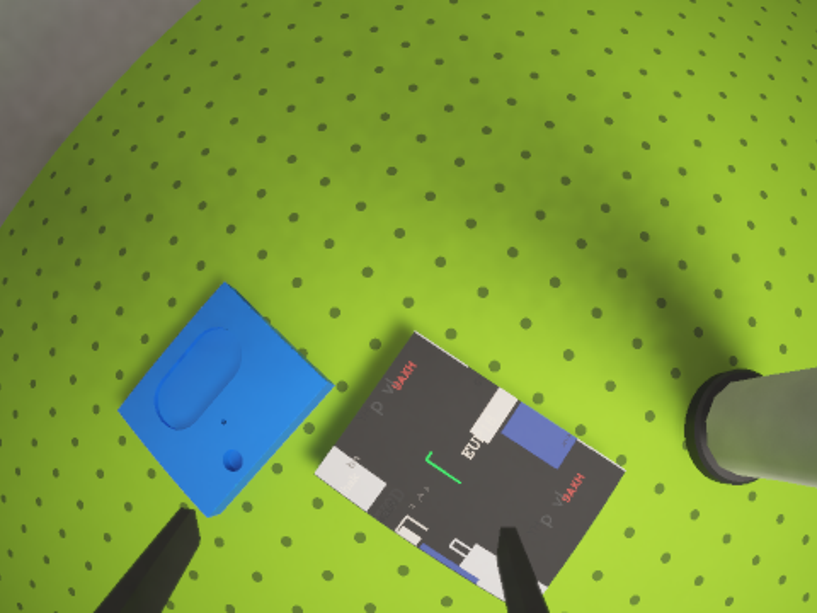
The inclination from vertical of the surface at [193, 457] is 90°.
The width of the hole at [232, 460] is 1.6cm.
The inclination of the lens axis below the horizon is 76°.
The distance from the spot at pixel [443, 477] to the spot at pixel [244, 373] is 15.8cm.
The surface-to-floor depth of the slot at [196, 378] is 0.6cm.
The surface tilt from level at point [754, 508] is 0°.
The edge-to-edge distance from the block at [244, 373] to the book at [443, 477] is 3.0cm.
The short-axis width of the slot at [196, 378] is 4.4cm.
